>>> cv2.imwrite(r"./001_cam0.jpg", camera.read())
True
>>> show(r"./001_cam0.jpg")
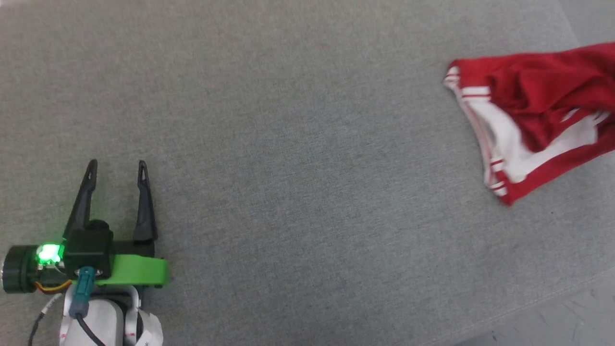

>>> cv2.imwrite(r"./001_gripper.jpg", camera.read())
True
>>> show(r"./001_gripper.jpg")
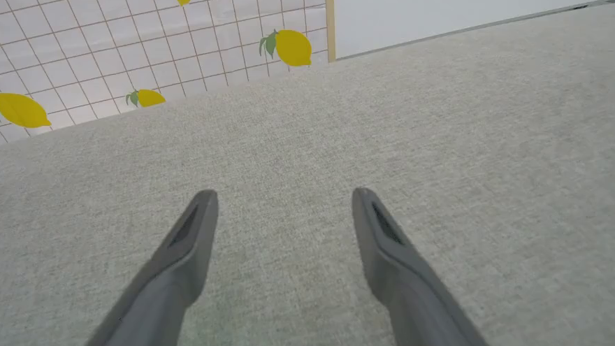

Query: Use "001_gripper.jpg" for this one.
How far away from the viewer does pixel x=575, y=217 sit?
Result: ~5.1 in
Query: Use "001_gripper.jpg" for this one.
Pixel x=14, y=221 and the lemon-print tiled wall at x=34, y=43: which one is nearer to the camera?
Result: pixel x=14, y=221
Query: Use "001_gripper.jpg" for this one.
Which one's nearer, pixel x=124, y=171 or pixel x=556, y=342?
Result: pixel x=556, y=342
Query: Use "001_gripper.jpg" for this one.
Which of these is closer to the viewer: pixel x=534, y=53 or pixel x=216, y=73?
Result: pixel x=534, y=53
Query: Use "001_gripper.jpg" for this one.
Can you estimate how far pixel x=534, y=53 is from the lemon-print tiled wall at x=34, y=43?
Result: ~30.3 in
